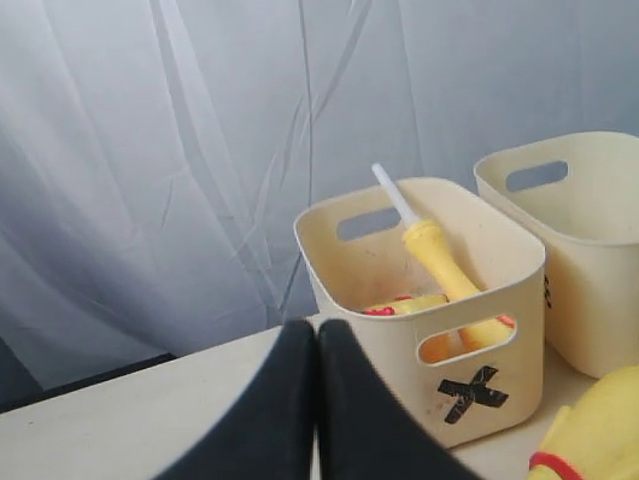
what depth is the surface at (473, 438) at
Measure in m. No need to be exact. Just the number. 0.51
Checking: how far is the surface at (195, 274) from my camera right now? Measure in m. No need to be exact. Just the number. 0.86
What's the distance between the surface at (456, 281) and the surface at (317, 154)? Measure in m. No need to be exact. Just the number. 0.31
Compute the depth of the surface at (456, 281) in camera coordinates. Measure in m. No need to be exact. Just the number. 0.58
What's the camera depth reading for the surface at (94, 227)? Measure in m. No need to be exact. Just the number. 0.81
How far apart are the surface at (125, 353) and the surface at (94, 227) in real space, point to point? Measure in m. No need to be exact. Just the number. 0.30
